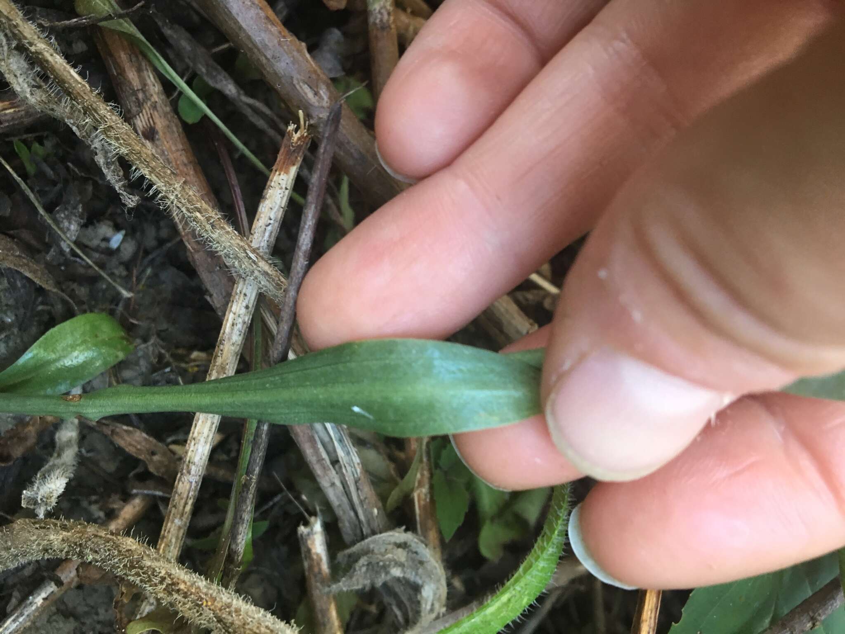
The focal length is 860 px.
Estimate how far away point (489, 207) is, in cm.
12.4
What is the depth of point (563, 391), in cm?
10.0
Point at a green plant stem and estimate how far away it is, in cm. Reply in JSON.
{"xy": [241, 469], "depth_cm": 11.8}
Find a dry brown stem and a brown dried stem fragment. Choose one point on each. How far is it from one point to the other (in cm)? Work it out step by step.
Dry brown stem: at (229, 342), depth ≈ 12.2 cm
Brown dried stem fragment: at (280, 342), depth ≈ 11.5 cm
Offset across the image ≈ 0.8 cm
Depth offset = 12.2 − 11.5 = 0.7 cm
Total distance = √(offset across the image² + depth offset²) = √(0.8² + 0.7²) = 1.1 cm
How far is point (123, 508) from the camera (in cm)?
12.3
